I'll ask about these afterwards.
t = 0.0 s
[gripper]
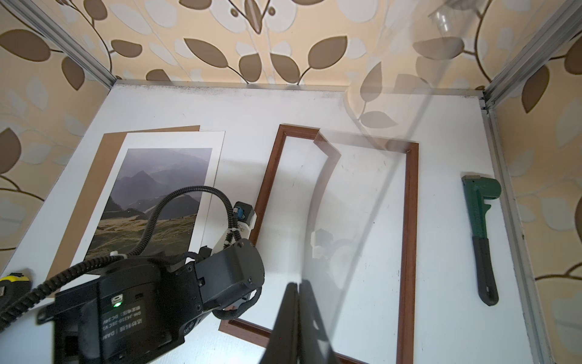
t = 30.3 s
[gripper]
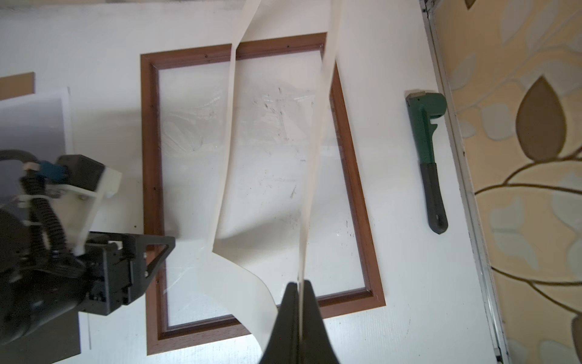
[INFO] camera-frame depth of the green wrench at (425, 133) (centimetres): 34.4
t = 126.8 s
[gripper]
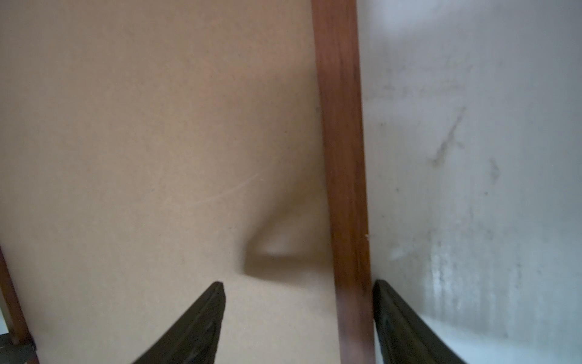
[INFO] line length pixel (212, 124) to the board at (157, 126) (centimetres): 3.5
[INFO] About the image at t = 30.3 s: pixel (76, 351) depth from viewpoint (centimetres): 28.1
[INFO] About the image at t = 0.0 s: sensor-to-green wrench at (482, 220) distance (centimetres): 38.8
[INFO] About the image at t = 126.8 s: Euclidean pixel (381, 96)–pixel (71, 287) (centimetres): 26.2
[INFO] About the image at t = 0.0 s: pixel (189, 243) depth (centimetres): 45.6
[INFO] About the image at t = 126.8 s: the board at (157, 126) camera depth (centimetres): 11.3
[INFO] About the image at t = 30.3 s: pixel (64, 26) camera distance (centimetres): 37.2
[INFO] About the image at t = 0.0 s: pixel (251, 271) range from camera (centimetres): 22.4
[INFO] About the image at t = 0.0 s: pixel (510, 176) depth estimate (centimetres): 47.2
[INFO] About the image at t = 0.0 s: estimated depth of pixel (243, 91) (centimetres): 61.1
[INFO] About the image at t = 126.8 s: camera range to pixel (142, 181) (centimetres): 12.3
